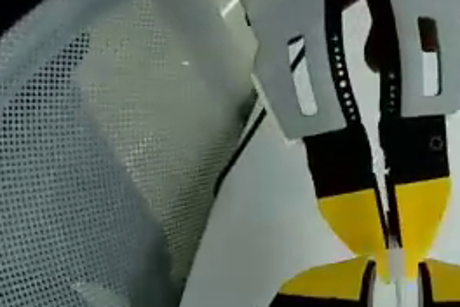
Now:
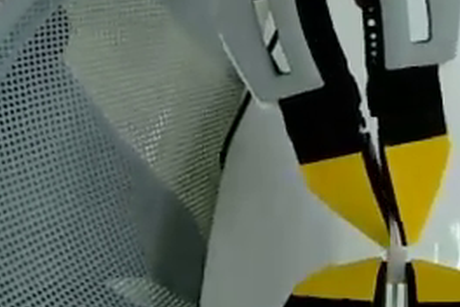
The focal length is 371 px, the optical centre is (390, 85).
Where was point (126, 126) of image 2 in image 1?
[128, 151]
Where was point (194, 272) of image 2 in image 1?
[171, 296]
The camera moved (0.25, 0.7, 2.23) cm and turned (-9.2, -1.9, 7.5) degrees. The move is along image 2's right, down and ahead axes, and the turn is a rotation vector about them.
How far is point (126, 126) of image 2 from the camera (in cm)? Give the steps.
Match in image 1: (128, 151)
Lens distortion: too large to triangulate
Depth ≈ 18.5 cm
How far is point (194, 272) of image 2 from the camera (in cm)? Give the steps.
Match in image 1: (171, 296)
Lens distortion: too large to triangulate
Depth ≈ 18.9 cm
